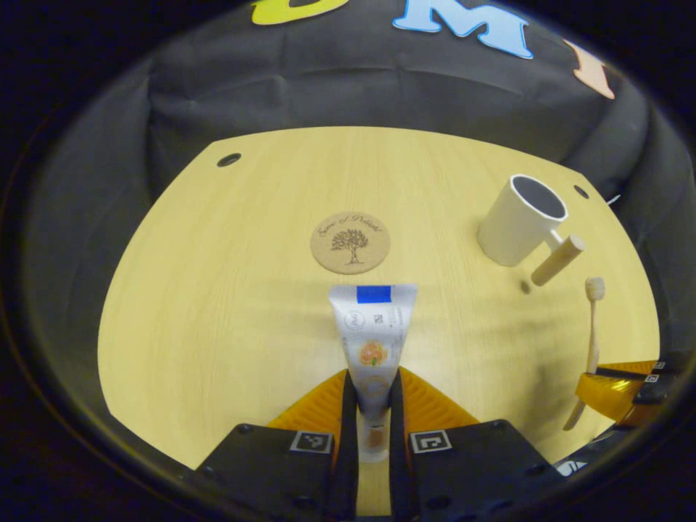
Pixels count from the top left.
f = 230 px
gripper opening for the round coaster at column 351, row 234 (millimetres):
98
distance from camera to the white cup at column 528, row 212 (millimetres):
191
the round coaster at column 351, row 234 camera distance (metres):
0.288
